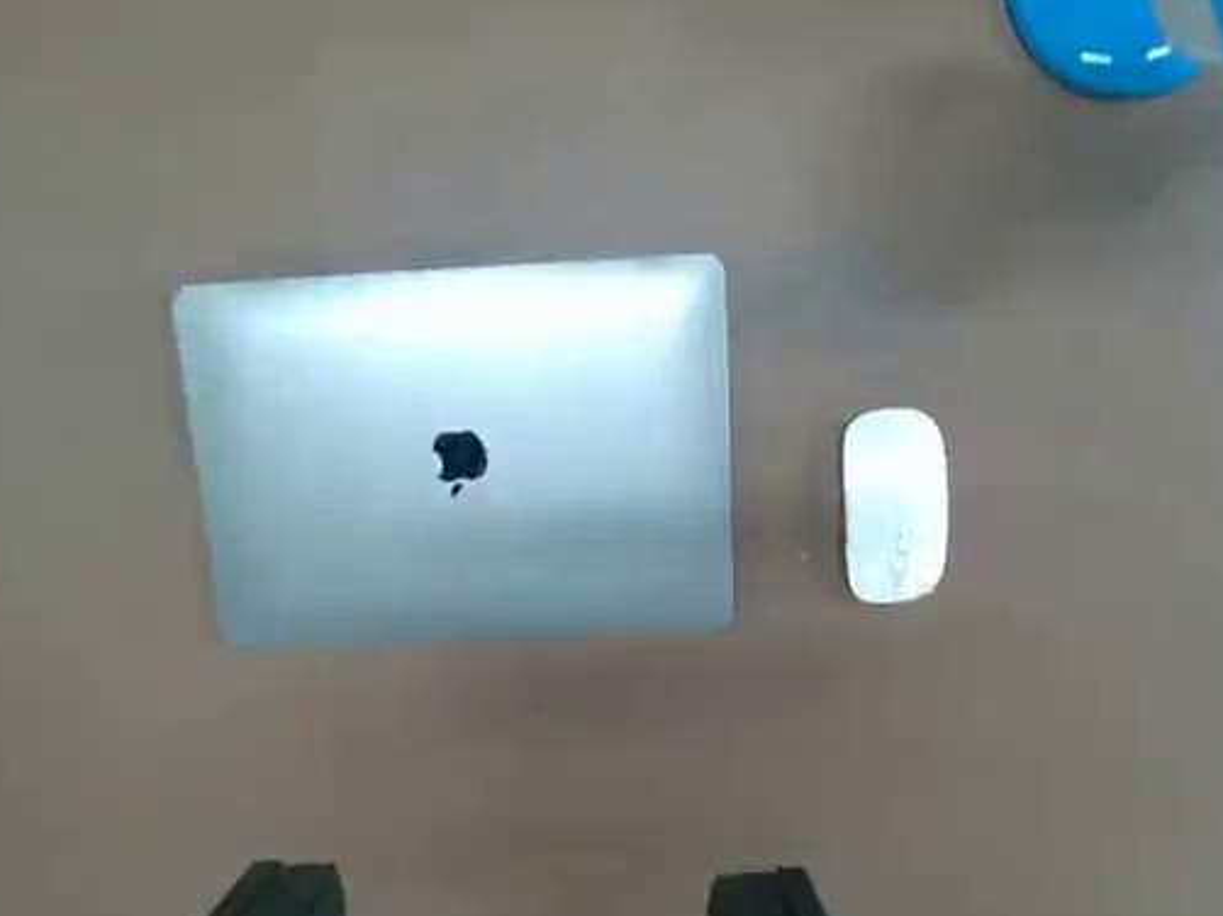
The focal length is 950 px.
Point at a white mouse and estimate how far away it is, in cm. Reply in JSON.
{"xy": [892, 447], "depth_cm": 53.0}
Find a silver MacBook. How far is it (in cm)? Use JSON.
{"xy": [449, 454], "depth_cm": 53.8}
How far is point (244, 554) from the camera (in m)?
0.554
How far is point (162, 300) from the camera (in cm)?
52.4
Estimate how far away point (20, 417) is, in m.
0.539
